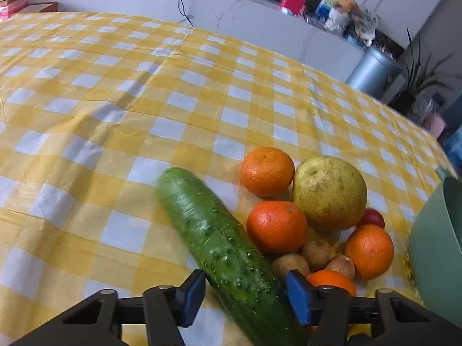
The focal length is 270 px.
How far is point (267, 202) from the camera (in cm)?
19.1
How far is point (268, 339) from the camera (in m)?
0.133
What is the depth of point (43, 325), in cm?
5.8
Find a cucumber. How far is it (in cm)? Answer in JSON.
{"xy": [246, 286], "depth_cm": 13.7}
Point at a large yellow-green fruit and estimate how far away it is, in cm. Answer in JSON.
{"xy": [329, 189], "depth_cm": 19.0}
